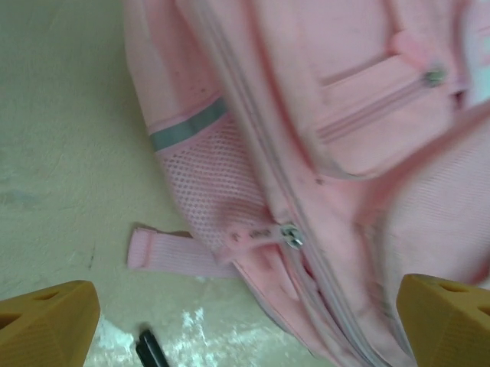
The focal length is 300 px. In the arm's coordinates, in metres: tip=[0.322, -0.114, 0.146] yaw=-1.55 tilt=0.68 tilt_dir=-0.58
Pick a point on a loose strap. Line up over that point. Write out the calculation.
Loose strap: at (164, 253)
Where the gripper would land: (170, 245)
Offset right in the image ≈ -0.004 m
Offset up in the image ≈ -0.005 m
Image right, in the arm's axes = (cos(yaw), sin(yaw)) = (cos(-1.55), sin(-1.55)) = (0.021, -1.000)
Image up, in the arm's axes = (-sin(yaw), cos(yaw)) = (1.000, 0.021)
Move = offset right × image right + offset up × image up = -0.004 × (0.021, -1.000) + (-0.005) × (1.000, 0.021) = (-0.005, 0.004) m
Target = tip + move = (0.322, -0.114) + (-0.005, 0.004) = (0.317, -0.110) m
Length of the move = √((-0.005)² + 0.004²) = 0.006 m
Lined up to begin with (within 0.02 m)? 0.006 < 0.02, so yes
